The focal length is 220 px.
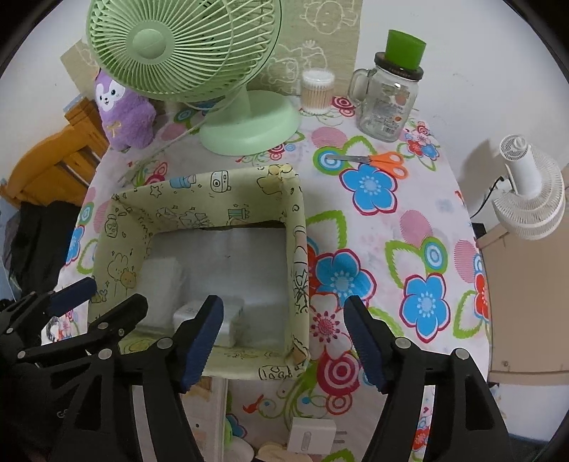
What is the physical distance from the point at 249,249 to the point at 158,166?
234 mm

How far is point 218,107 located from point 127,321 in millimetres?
365

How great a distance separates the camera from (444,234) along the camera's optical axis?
24.6cm

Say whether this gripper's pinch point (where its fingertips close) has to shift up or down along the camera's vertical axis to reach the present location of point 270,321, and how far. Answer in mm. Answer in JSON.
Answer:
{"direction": "down", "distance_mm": 44}

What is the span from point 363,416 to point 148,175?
0.463 meters

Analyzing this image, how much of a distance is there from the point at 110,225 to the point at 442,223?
0.412 meters

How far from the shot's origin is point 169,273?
0.671 feet

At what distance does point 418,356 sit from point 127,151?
0.525 m

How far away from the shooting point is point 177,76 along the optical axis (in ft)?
0.481

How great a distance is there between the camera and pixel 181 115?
1.199 feet

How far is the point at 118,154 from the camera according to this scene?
0.343 meters

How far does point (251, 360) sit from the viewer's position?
0.135 meters

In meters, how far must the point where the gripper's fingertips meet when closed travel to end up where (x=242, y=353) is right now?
0.069

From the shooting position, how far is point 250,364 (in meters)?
0.127

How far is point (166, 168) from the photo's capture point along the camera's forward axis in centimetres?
31.0

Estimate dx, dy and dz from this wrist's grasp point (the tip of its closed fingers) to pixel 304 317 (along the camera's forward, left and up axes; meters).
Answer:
(0.000, -0.012, -0.009)

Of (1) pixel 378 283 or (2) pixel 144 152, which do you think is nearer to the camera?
(1) pixel 378 283

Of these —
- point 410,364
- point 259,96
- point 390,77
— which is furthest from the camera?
point 259,96

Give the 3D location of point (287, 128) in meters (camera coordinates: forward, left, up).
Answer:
(0.310, -0.007, 0.180)

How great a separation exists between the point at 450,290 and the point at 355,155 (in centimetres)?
23.5

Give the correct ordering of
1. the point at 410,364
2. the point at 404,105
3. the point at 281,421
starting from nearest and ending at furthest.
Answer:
the point at 410,364 < the point at 281,421 < the point at 404,105

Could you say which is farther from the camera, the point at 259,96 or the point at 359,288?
the point at 259,96

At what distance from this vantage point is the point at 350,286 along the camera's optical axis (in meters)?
0.231

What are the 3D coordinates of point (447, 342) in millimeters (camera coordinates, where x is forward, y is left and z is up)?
(195, -206, -124)

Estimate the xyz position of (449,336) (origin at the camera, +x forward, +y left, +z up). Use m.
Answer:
(0.198, -0.209, -0.117)

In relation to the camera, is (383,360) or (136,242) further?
(136,242)

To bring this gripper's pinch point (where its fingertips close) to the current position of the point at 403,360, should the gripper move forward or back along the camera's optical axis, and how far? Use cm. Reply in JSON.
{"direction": "back", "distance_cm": 6.6}
